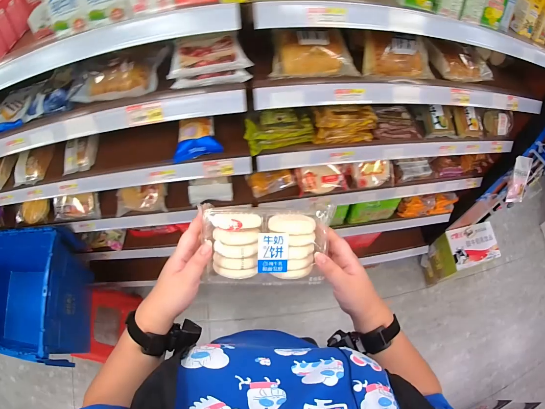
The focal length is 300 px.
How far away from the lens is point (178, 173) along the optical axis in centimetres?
66.0

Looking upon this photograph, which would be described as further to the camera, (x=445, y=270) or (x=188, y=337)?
(x=445, y=270)

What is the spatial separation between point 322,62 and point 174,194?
547mm

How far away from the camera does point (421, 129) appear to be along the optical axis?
0.722 m

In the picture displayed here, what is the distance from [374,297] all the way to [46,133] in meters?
0.677

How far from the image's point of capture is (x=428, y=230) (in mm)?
1320

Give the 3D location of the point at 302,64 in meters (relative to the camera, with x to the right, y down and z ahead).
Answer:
(0.059, -0.252, 0.502)

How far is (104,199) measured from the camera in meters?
0.852

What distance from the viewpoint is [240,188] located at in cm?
88.2

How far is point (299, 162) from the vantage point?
2.332 feet

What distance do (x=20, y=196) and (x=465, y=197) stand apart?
1.601m

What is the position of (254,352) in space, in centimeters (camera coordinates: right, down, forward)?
(-1.8, 17.8, 33.3)

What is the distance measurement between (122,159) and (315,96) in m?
0.453

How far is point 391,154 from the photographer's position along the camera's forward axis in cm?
73.4

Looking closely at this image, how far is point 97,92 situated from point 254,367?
0.529 meters

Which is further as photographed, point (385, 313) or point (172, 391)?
point (385, 313)

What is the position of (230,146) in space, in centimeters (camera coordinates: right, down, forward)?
(-9.4, -13.3, 67.3)

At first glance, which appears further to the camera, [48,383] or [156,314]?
[48,383]

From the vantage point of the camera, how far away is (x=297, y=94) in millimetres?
532

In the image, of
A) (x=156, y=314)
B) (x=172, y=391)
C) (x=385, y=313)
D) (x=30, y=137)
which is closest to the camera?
(x=172, y=391)

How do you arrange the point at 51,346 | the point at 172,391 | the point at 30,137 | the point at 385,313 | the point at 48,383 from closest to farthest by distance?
the point at 172,391 → the point at 385,313 → the point at 30,137 → the point at 51,346 → the point at 48,383

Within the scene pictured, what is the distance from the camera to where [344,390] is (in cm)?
26.7

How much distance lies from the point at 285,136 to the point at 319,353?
0.478 metres
